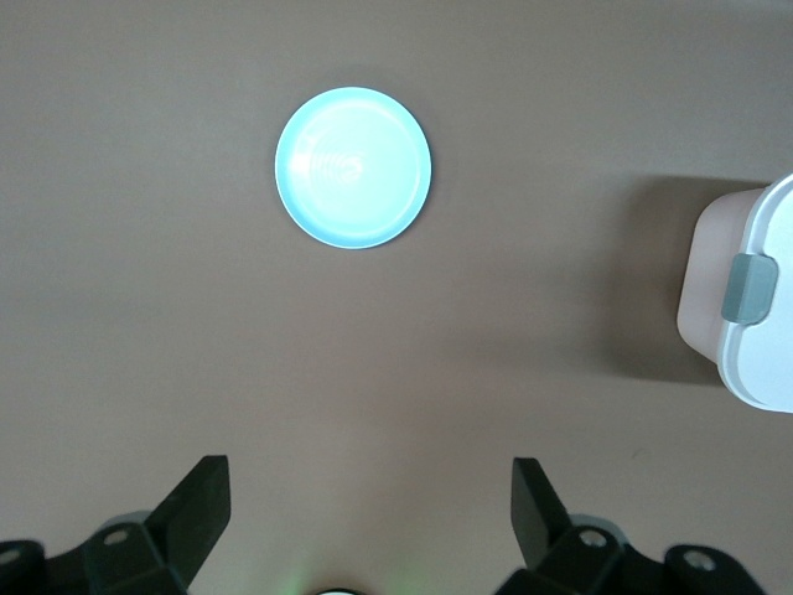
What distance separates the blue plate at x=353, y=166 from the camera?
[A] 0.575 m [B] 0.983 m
[A] 0.575 m
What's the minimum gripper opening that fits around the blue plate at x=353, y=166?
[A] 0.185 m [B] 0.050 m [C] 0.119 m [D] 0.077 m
[A] 0.185 m
